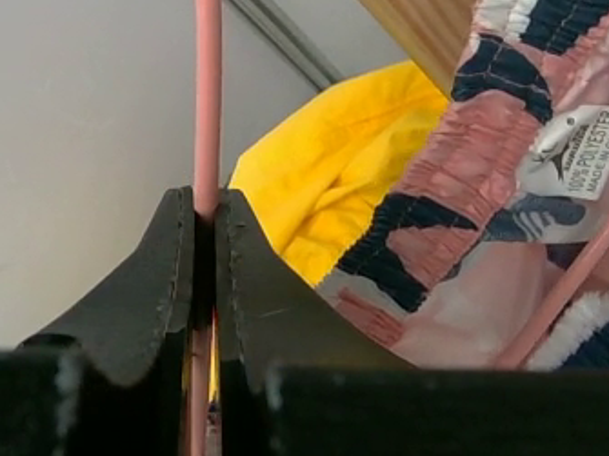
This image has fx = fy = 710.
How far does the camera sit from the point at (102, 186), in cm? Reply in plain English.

From where the picture was taken, the point at (102, 186) is about 74.2 cm away.

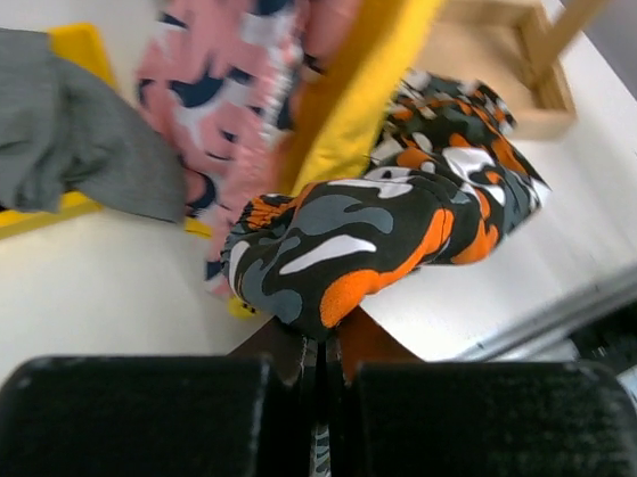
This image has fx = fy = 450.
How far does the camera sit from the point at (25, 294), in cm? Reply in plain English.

From where the picture was taken, the point at (25, 294) is about 49.5 cm away.

